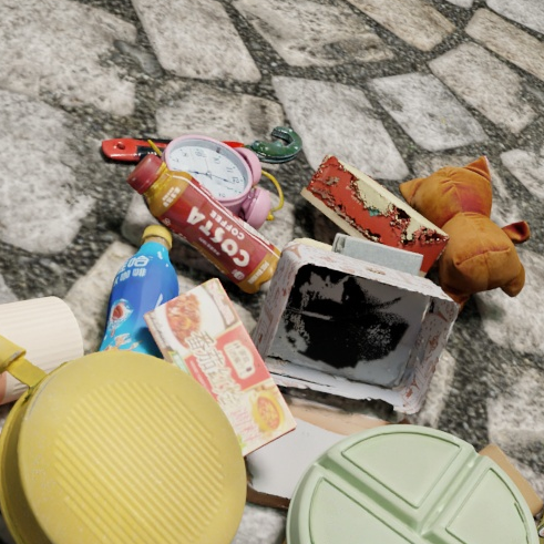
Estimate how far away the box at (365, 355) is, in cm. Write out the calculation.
Endpoints: (286, 245), (286, 507)
Actual span ≈ 25.7 cm
Span in the image = 507 − 245 = 262 px
Focal length ≈ 1020 px
Depth = focal length × actual span ÷ span in the image = 1020 × 25.7 ÷ 262 = 100.1 cm
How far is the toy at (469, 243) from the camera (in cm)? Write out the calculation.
Endpoints: (455, 166), (509, 296)
Actual span ≈ 17.1 cm
Span in the image = √((509 − 455)² + (296 − 166)²) = 141 px
Depth = focal length × actual span ÷ span in the image = 1020 × 17.1 ÷ 141 = 123.7 cm
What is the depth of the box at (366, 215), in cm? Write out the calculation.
Endpoints: (313, 174), (436, 261)
Actual span ≈ 17.4 cm
Span in the image = √((436 − 313)² + (261 − 174)²) = 151 px
Depth = focal length × actual span ÷ span in the image = 1020 × 17.4 ÷ 151 = 117.5 cm
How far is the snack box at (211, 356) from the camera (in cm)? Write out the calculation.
Endpoints: (179, 294), (260, 448)
Actual span ≈ 15.3 cm
Span in the image = √((260 − 179)² + (448 − 294)²) = 174 px
Depth = focal length × actual span ÷ span in the image = 1020 × 15.3 ÷ 174 = 89.7 cm
